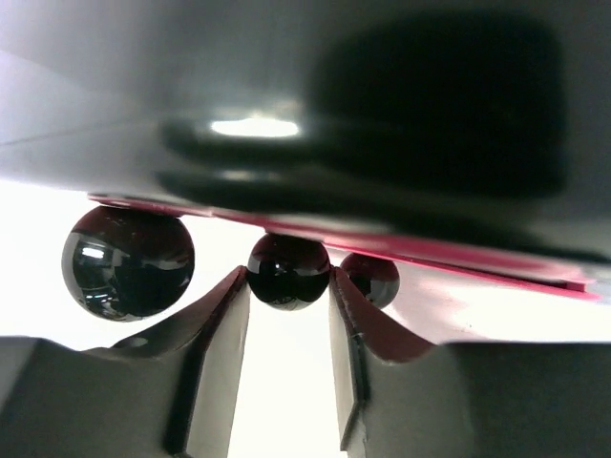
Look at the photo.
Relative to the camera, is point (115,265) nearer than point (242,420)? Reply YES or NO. YES
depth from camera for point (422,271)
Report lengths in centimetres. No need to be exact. 20
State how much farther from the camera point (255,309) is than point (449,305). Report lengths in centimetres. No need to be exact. 9
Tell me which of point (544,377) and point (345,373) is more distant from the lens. point (345,373)
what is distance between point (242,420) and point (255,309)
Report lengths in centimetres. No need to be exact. 8
